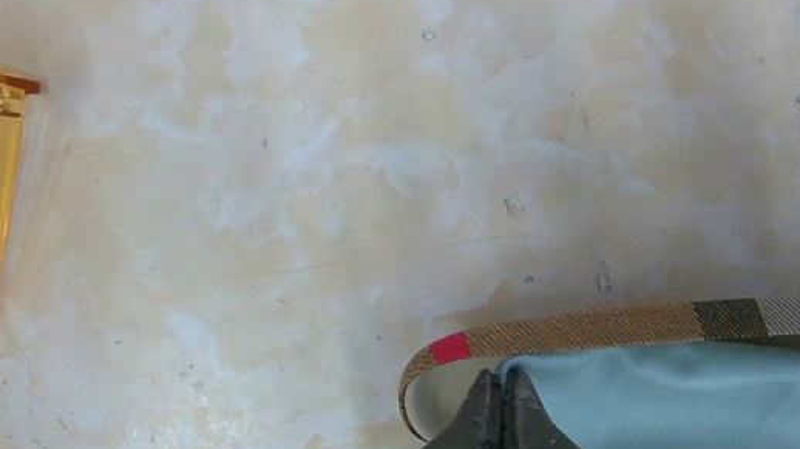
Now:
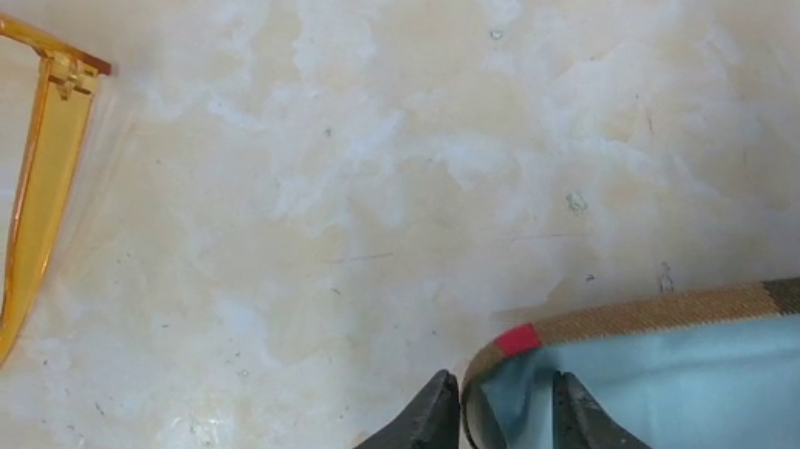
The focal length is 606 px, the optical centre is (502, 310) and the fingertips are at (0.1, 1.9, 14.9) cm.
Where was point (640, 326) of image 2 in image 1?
[568, 343]
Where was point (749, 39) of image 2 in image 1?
[686, 30]
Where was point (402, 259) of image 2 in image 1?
[345, 268]
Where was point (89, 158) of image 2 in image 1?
[27, 179]
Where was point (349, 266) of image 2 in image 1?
[294, 276]
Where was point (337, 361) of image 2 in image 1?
[287, 369]
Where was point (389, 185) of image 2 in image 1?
[329, 195]
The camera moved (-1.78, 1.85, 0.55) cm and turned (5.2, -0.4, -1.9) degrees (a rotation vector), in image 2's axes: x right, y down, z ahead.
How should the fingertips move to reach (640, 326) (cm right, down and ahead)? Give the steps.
In image 1: (568, 343)
Lens distortion: small
Corrected for the turn = (568, 343) rotated by (-5.2, 0.4, 1.9) degrees = (571, 401)
Parallax in y = 401 − 326 = 75 px
Pixels from centre = 401 − 310 = 91 px
Depth = (focal length × move down − pixels from centre × move ahead) ÷ parallax = (606 × 1.85 − 91 × 0.55) ÷ 75 = (1121.1 − 50.05) ÷ 75 = 1071.05 ÷ 75 = 14.3 cm
Right of the camera = (x − centre x) × depth ÷ focal length = (640 − 502) × 14.3 ÷ 606 = 3.3 cm
Down from the camera = (y − centre y) × depth ÷ focal length = (326 − 310) × 14.3 ÷ 606 = 0.4 cm
Offset = (right, down, depth) − fingertips = (3.3, 0.4, 14.3) − (0.1, 1.9, 14.9) = (3.2, -1.5, -0.6) cm
Would the fingertips close on that exact spot? maybe
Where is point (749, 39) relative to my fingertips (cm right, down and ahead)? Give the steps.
In image 1: (686, 30)
Lens distortion: small
Corrected for the turn = (686, 30) rotated by (-5.2, 0.4, 1.9) degrees = (692, 100)
Parallax in y = 100 − 39 = 61 px
Pixels from centre = 100 − 310 = -210 px
Depth = (focal length × move down − pixels from centre × move ahead) ÷ parallax = (606 × 1.85 − (-210) × 0.55) ÷ 61 = (1121.1 − (-115.5)) ÷ 61 = 1236.6 ÷ 61 = 20.3 cm
Right of the camera ≈ 8.4 cm
Down from the camera ≈ -9.2 cm
Offset = (right, down, depth) − fingertips = (8.4, -9.2, 20.3) − (0.1, 1.9, 14.9) = (8.3, -11.1, 5.4) cm
Would the fingertips close on that exact spot? no
